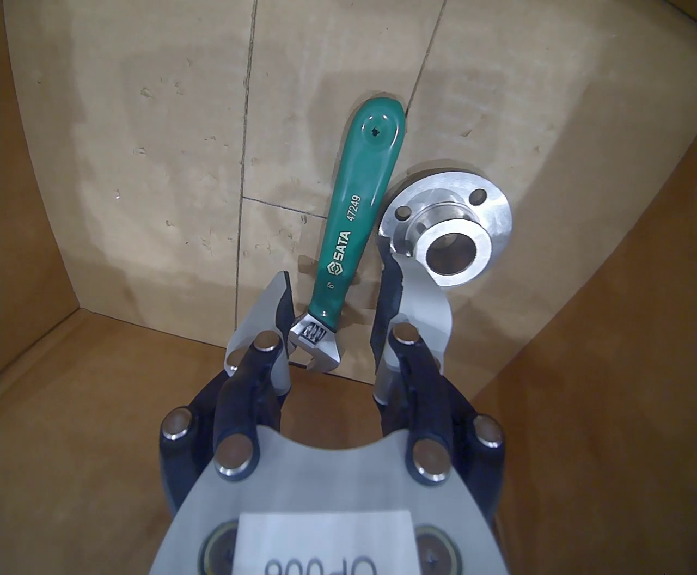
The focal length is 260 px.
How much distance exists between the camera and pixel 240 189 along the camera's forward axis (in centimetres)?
11.9

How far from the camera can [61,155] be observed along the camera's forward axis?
11.9 cm

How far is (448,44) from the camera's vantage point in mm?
81

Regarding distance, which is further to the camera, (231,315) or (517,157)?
(231,315)

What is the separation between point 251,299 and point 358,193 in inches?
3.49

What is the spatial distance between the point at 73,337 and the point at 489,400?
26.7 cm

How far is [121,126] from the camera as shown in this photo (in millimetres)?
109

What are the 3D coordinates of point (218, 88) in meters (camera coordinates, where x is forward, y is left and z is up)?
(0.097, 0.044, 0.074)

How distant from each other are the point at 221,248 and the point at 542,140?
151 millimetres

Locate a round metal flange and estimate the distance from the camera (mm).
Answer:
(453, 230), 103 mm

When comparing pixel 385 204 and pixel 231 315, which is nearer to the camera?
pixel 385 204

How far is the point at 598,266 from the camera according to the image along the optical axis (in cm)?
11.2

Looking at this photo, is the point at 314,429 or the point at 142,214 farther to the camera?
the point at 314,429

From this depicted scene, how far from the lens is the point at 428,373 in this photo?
2.71 inches

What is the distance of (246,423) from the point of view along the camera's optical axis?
61 millimetres

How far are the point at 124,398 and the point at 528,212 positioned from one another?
0.224 meters

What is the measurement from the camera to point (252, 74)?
0.094m

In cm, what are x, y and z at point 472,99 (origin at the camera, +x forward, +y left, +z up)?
(8.9, -5.0, 6.5)

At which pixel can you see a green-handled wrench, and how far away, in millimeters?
[354, 218], 114 millimeters
